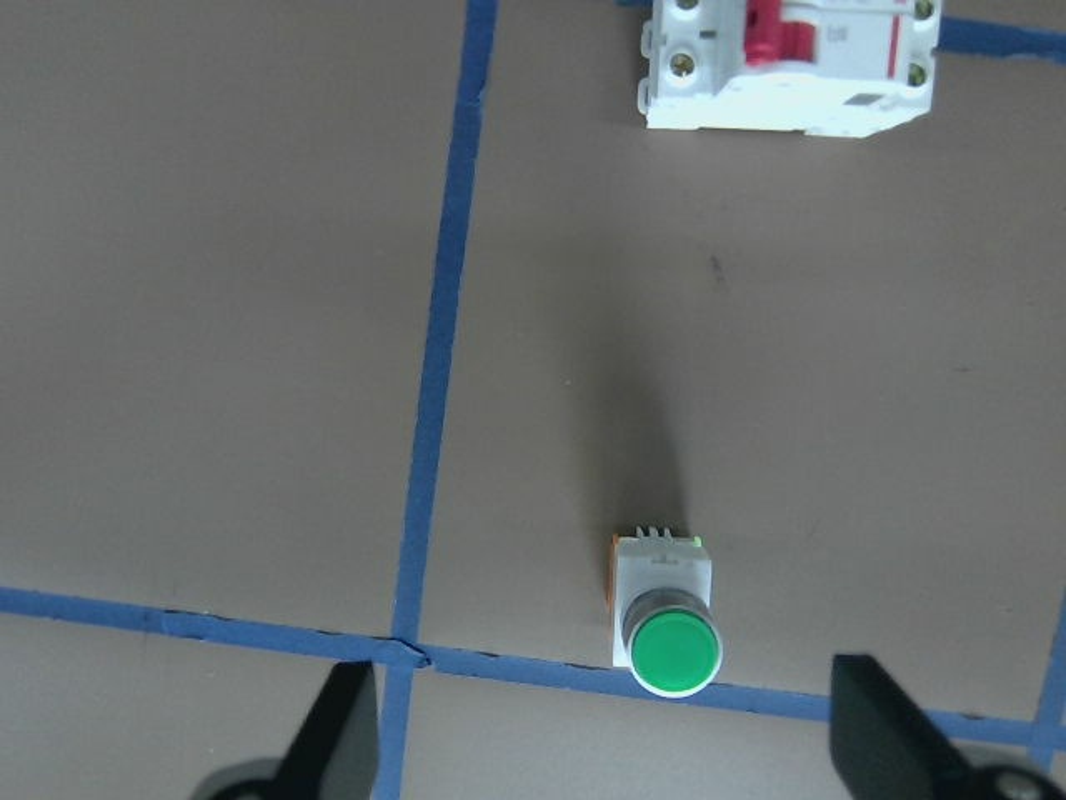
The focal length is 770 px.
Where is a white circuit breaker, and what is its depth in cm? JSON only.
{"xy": [790, 64], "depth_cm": 19.4}
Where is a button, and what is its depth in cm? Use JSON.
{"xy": [668, 620], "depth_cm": 22.0}
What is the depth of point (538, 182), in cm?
26.4
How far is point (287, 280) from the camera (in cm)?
26.9
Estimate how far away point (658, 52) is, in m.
0.217
